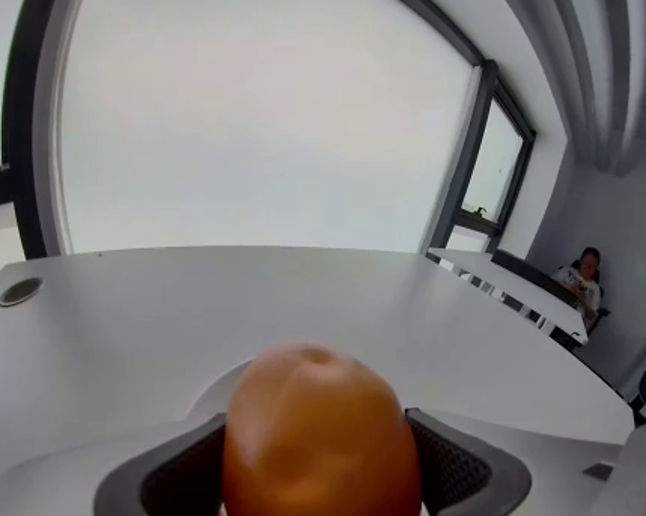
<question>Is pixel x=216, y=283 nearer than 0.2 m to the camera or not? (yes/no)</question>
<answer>No.</answer>
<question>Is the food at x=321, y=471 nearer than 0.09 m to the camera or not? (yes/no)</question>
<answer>Yes.</answer>
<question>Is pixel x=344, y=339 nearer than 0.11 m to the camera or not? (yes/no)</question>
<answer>No.</answer>
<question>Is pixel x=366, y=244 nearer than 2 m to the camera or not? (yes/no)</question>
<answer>Yes.</answer>
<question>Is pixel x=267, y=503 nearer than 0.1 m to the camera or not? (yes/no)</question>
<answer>Yes.</answer>
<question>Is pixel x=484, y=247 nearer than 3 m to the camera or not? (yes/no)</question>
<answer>Yes.</answer>
